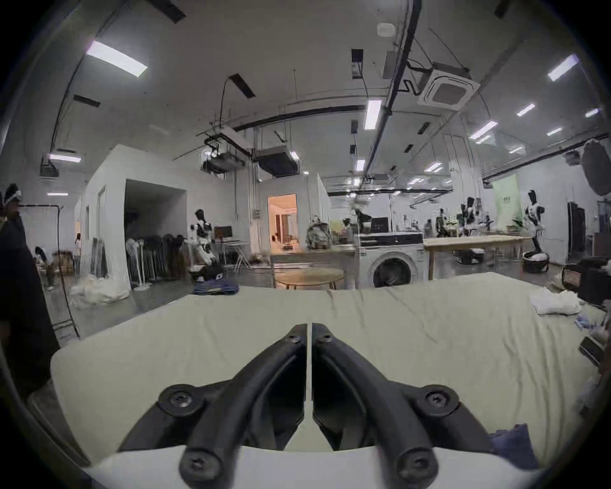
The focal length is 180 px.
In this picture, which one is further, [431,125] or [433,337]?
[431,125]

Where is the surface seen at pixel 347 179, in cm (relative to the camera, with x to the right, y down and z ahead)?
(195.3, -307.2, 796.0)

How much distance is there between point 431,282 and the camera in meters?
0.880

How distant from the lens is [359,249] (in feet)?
4.805

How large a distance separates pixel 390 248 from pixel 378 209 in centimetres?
674.9

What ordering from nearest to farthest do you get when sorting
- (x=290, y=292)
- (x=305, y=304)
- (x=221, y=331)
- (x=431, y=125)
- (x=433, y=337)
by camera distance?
(x=433, y=337) → (x=221, y=331) → (x=305, y=304) → (x=290, y=292) → (x=431, y=125)

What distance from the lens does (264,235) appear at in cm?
682.1

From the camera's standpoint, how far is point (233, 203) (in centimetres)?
614.4

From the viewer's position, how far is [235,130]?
12.683 feet

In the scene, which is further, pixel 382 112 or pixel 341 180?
pixel 341 180

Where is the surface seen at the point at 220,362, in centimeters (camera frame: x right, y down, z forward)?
(-22.3, 30.7, 37.8)

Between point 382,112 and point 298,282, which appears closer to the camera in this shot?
point 298,282

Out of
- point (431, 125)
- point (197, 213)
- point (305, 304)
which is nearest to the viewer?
point (305, 304)

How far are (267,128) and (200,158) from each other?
2769 millimetres

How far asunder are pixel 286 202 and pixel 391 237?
599.1cm

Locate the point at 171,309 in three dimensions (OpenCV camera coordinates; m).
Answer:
(-0.626, 0.301, 0.660)

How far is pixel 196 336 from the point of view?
485mm

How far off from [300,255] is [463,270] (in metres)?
3.678

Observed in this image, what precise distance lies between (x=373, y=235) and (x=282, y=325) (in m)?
1.135

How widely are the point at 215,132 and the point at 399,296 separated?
19.909 feet

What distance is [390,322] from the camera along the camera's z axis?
0.556m

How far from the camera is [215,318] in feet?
2.063

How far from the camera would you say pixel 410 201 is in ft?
22.722
